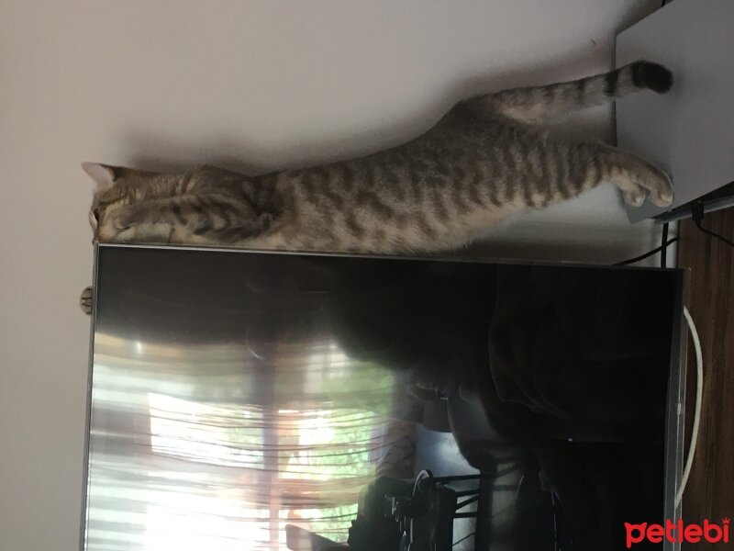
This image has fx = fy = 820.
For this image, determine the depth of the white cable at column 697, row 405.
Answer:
about 87.7 centimeters
